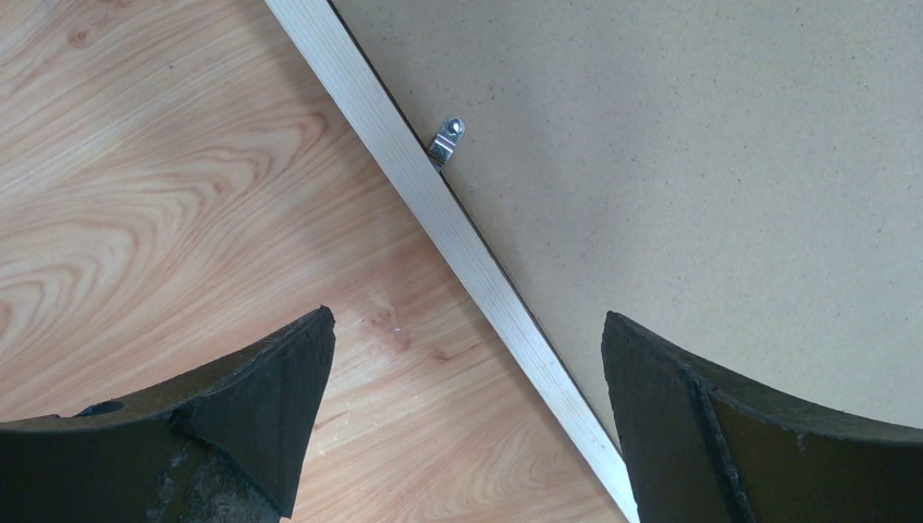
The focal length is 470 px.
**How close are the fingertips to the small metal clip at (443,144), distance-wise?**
3.6 in

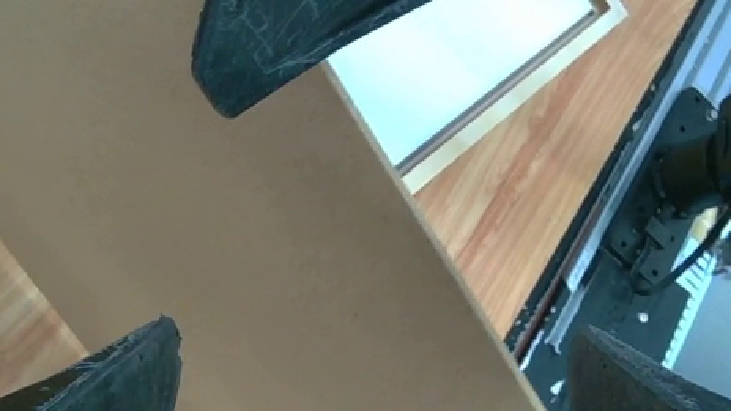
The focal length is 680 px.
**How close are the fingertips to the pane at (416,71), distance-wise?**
16.3 in

